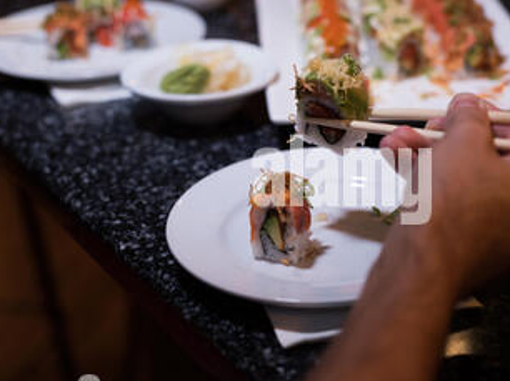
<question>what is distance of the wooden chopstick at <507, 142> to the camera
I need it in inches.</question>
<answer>Maybe 24.8 inches.</answer>
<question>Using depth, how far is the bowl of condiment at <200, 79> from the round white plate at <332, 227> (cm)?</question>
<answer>It's about 22.2 centimeters.</answer>
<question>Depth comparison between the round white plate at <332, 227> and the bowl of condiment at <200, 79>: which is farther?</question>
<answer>It's the bowl of condiment.</answer>
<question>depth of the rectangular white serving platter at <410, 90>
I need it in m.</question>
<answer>0.913 meters.</answer>
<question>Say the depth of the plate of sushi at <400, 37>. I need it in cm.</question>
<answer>The plate of sushi at <400, 37> sits about 93.8 centimeters away.</answer>
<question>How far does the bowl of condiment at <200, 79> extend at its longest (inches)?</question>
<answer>Roughly 4.8 inches.</answer>
